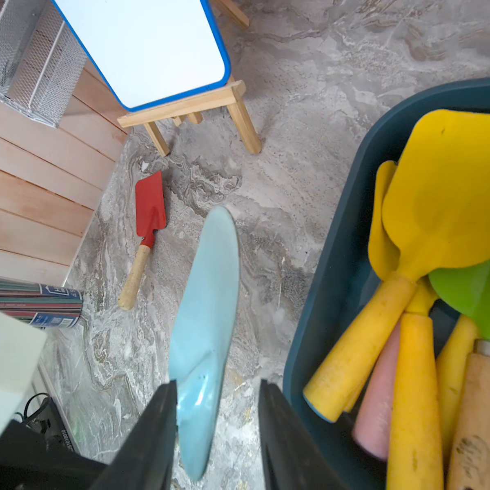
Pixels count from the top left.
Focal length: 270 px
Quick one: in the hand's frame, is the pale blue trowel at (x=196, y=429) up or down from the tool line, and how far? Roughly is fine.
35 mm down in the wrist view.

What's the horizontal offset of the big yellow plastic shovel at (x=479, y=164) from the tool tip in this view? Roughly is fine.
151 mm to the right, approximately.

how far do I still have to push forward to be even with the red shovel at (x=150, y=199)
Roughly is fine.
Estimated 352 mm.

How far is the pale blue trowel at (x=196, y=429) beyond where the jaws currently end, along the gripper axis? Roughly is fine.
Estimated 10 mm.

Looking at the image, is the red shovel at (x=150, y=199) situated on the gripper's left or right?
I'm going with left.

